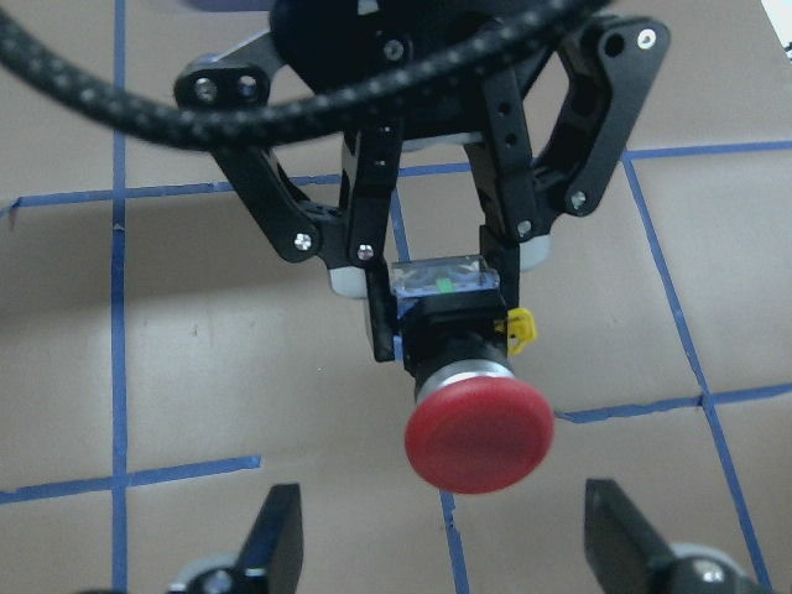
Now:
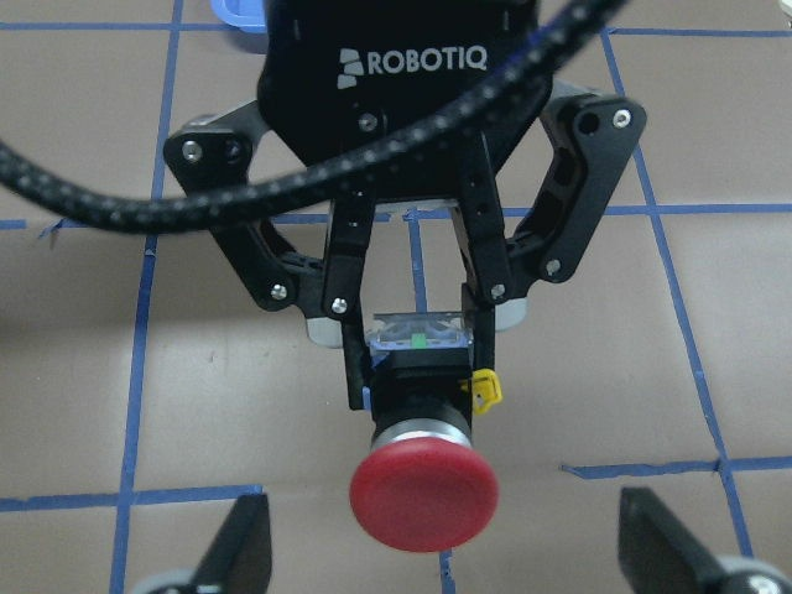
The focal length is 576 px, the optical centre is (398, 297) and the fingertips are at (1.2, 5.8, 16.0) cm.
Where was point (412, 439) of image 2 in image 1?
[466, 380]
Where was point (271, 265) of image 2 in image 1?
[293, 212]
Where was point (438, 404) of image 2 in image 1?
[480, 344]
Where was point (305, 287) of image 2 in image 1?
[327, 236]
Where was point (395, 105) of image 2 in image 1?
[421, 32]
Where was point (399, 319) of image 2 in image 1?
[418, 266]
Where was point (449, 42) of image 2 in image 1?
out of view
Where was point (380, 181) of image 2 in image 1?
[408, 109]
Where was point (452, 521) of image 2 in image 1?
[510, 461]
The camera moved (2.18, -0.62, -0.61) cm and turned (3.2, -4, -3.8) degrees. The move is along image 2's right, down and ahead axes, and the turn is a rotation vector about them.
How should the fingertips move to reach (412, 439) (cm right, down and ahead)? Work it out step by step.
In image 1: (466, 380)
Lens distortion: small
Corrected for the turn = (466, 380) rotated by (-3.2, 4, 3.8) degrees = (501, 420)
Parallax in x = 501 - 412 = 89 px
Pixels from centre = 501 - 398 = 103 px
Depth = (focal length * move right - pixels from centre * move ahead) / parallax = (576 * 2.18 - 103 * (-0.61)) / 89 = (1255.68 - (-62.83)) / 89 = 1318.51 / 89 = 14.8 cm
Right of the camera = (x - centre x) * depth / focal length = (412 - 398) * 14.8 / 576 = 0.4 cm
Down from the camera = (y - centre y) * depth / focal length = (439 - 297) * 14.8 / 576 = 3.6 cm
From the fingertips = (right, down, depth) - fingertips = (0.4, 3.6, 14.8) - (1.2, 5.8, 16.0) = (-0.8, -2.2, -1.2) cm
Between the fingers? no
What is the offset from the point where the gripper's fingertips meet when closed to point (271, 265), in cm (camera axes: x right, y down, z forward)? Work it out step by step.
In image 1: (293, 212)
Lens distortion: small
Corrected for the turn = (293, 212) rotated by (-3.2, 4, 3.8) degrees = (339, 240)
Parallax in x = 339 - 271 = 68 px
Pixels from centre = 339 - 398 = -59 px
Depth = (focal length * move right - pixels from centre * move ahead) / parallax = (576 * 2.18 - (-59) * (-0.61)) / 68 = (1255.68 - 35.99) / 68 = 1219.69 / 68 = 17.9 cm
Right of the camera = (x - centre x) * depth / focal length = (271 - 398) * 17.9 / 576 = -3.9 cm
Down from the camera = (y - centre y) * depth / focal length = (265 - 297) * 17.9 / 576 = -1.0 cm
From the fingertips = (right, down, depth) - fingertips = (-3.9, -1.0, 17.9) - (1.2, 5.8, 16.0) = (-5.1, -6.8, 1.9) cm
Between the fingers? no
